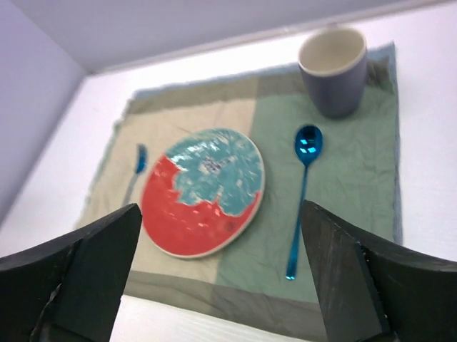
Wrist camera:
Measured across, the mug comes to 7.9 cm.
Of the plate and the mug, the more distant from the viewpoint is the plate.
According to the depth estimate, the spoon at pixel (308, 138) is 38.5 cm from the camera.
